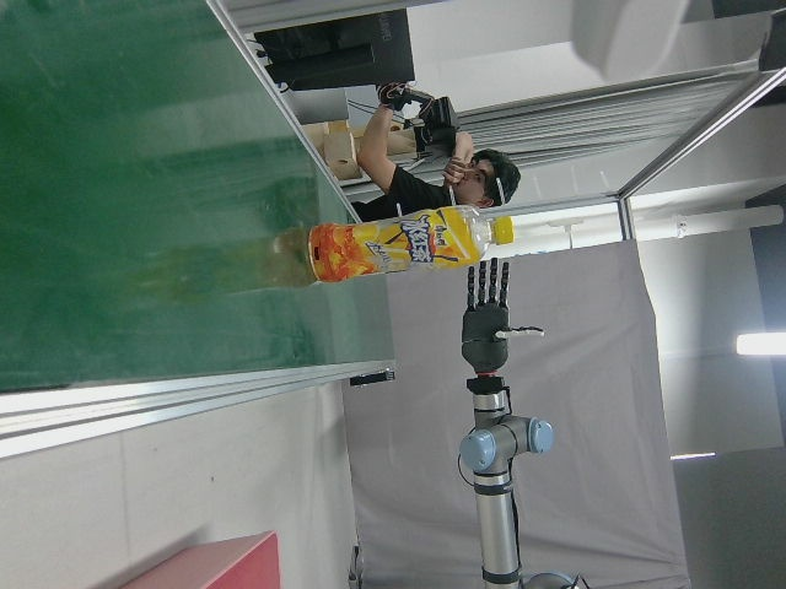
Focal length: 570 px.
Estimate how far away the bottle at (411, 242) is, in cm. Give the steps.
Actual span ≈ 5.7 cm
Edge pixels: (408, 215), (414, 267)
Span in pixels = √((414 - 408)² + (267 - 215)²) = 52 px
Depth = focal length · actual span / span in pixels = 570 · 5.7 / 52 = 62.5 cm
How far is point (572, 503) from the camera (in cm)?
160.4
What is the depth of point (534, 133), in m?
2.85
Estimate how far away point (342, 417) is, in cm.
164.8
